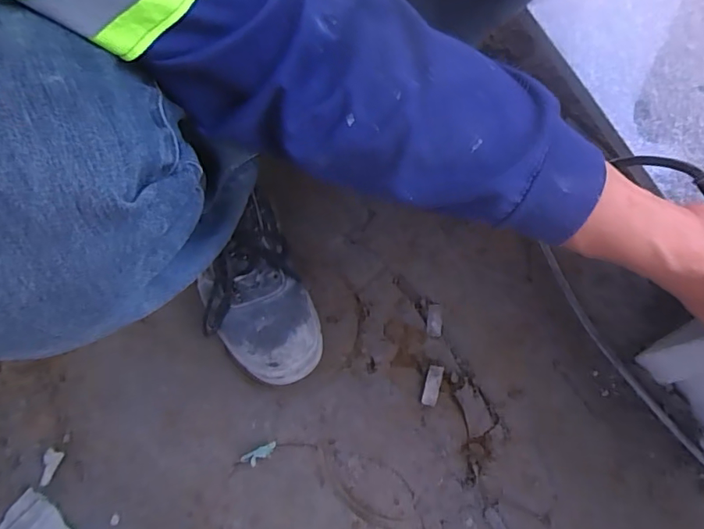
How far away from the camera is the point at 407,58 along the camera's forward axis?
275mm

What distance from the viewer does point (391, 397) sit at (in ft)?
1.840

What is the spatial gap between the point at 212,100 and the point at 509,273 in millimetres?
460

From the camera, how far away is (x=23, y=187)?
0.144 meters

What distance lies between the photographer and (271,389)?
0.570 m

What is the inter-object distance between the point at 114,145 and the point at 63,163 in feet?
0.068

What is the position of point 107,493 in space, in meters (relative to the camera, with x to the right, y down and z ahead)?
(-0.264, 0.248, 0.526)

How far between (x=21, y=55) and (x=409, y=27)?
197mm

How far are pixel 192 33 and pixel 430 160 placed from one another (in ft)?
0.440

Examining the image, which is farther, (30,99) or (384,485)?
(384,485)

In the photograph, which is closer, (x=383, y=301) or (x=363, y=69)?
(x=363, y=69)

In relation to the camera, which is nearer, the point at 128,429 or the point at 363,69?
the point at 363,69

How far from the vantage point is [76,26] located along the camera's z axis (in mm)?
179

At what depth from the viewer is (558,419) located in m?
0.539

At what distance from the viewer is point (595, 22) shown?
471 millimetres

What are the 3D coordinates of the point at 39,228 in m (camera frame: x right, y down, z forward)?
(-0.094, -0.011, 0.151)

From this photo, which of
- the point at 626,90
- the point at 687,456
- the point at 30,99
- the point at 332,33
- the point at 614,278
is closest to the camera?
the point at 30,99

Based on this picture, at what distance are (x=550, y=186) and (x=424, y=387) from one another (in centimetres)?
33.4

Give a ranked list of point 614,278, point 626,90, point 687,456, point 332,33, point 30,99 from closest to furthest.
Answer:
point 30,99 < point 332,33 < point 626,90 < point 687,456 < point 614,278

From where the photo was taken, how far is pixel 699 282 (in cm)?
27.1

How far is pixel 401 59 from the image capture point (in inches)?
10.79

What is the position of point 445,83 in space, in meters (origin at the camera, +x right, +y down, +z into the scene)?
(0.053, -0.101, 0.276)

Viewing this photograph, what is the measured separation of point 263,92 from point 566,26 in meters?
0.364
